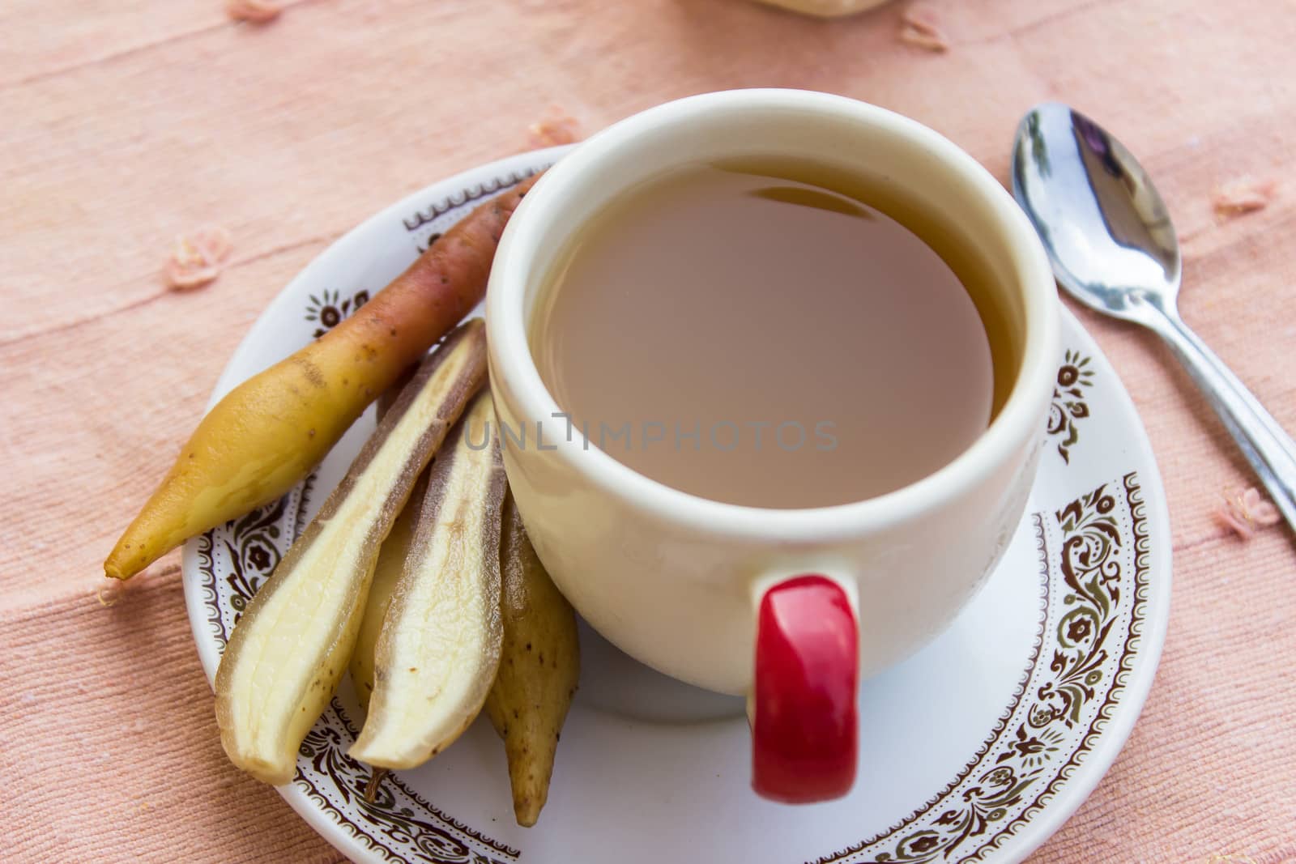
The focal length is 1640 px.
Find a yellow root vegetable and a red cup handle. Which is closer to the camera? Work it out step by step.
Yellow root vegetable: pixel (334, 572), depth ≈ 25.6 cm
Red cup handle: pixel (803, 692), depth ≈ 20.1 cm
Compare the depths: 20.1 < 25.6
Closer to the camera: red cup handle
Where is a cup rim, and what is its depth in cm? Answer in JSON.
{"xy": [747, 516], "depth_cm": 21.2}
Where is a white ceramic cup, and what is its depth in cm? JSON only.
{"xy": [745, 551], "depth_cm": 21.2}
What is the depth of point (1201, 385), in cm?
32.6
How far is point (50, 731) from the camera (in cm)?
29.2
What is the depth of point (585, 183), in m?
0.249
